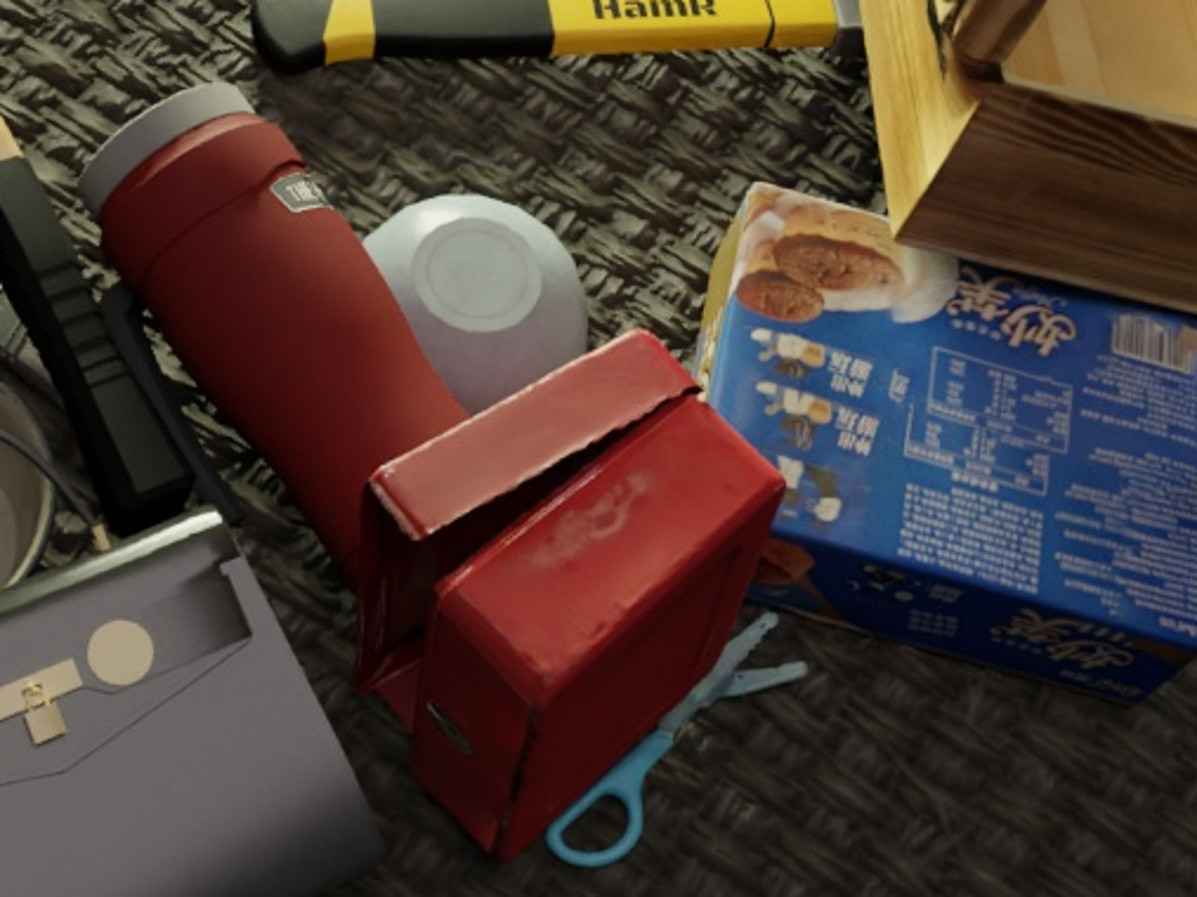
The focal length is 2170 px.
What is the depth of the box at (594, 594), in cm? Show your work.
Edge pixels: (416, 778), (764, 457)
Actual size across the line of sight ≈ 16.5 cm
Size in the image = √((764 − 416)² + (778 − 457)²) = 473 px
Distance from the camera = focal length × actual size / size in the image = 2170 × 16.5 / 473 = 75.7 cm
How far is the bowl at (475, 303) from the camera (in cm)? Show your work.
Edge pixels: (436, 196), (539, 380)
Actual size across the line of sight ≈ 8.6 cm
Size in the image = √((539 − 436)² + (380 − 196)²) = 211 px
Distance from the camera = focal length × actual size / size in the image = 2170 × 8.6 / 211 = 88.4 cm
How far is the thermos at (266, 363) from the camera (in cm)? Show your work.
Edge pixels: (81, 172), (363, 560)
Actual size across the line of sight ≈ 18.5 cm
Size in the image = √((363 − 81)² + (560 − 172)²) = 480 px
Distance from the camera = focal length × actual size / size in the image = 2170 × 18.5 / 480 = 83.6 cm
